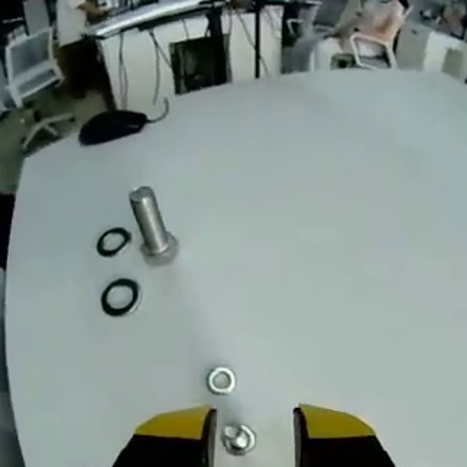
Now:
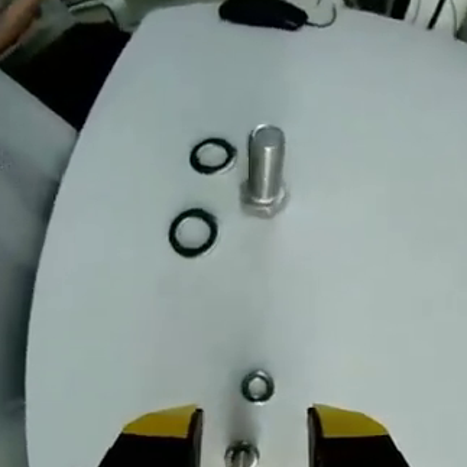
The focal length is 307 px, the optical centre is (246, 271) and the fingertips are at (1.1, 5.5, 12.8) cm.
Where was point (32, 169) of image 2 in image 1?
out of view
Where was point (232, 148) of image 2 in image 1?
[126, 232]
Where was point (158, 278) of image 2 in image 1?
[105, 339]
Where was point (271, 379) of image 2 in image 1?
[229, 372]
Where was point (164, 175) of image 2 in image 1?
[81, 268]
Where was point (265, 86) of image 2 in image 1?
[133, 179]
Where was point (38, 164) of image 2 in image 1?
out of view
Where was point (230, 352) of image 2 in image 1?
[184, 365]
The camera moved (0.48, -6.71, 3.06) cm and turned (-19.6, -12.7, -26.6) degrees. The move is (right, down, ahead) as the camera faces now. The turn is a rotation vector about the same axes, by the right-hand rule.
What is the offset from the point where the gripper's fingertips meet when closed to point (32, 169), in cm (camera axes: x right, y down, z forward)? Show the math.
In image 1: out of view, so can't triangulate
Estimated depth ~ 21.0 cm
Right of the camera ~ -18.8 cm
Down from the camera ~ -9.0 cm
Offset = (right, down, depth) - fingertips = (-18.8, -9.0, 21.0) - (1.1, 5.5, 12.8) = (-19.9, -14.5, 8.2) cm
Is that point where the fingertips would close? no
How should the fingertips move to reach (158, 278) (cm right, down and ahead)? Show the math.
In image 1: (105, 339)
Lens distortion: large, but it mostly cancels out here
Without the rotation = (105, 339) rotated by (19.6, 12.7, 26.6) degrees = (187, 184)
Shift in y = 184 - 278 = -94 px
Pixels from centre = 184 - 271 = -87 px
Depth = (focal length * move down - pixels from centre * move ahead) / shift = (307 * (-6.71) - (-87) * 3.06) / (-94) = (-2059.97 - (-266.22)) / (-94) = -1793.75 / (-94) = 19.1 cm
Right of the camera ~ -5.6 cm
Down from the camera ~ 0.4 cm
Offset = (right, down, depth) - fingertips = (-5.6, 0.4, 19.1) - (1.1, 5.5, 12.8) = (-6.7, -5.1, 6.3) cm
Is that point where the fingertips would close? no
